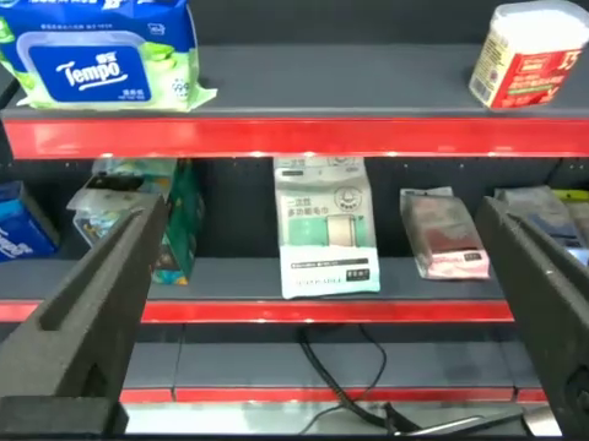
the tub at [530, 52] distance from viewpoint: 35.4cm
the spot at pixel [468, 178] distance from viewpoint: 85.2cm
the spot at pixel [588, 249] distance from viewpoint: 75.5cm
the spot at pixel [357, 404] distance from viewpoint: 99.5cm
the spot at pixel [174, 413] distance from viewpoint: 106.8cm
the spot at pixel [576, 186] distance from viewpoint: 87.6cm
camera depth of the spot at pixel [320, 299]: 71.0cm
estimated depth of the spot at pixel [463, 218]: 78.2cm
